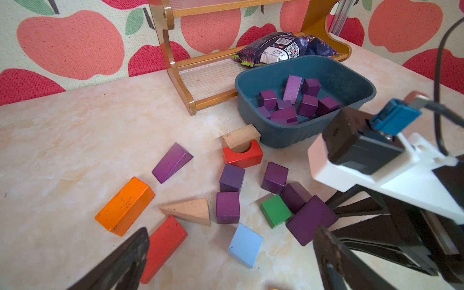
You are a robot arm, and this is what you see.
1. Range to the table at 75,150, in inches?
I'd say 11.1 inches.
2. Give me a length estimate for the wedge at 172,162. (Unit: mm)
Looks like 60 millimetres.
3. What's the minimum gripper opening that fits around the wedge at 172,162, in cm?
Around 3.1 centimetres, I'd say.
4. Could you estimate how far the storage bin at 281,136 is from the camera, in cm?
The depth is 25.5 centimetres.
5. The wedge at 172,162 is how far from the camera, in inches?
About 10.0 inches.
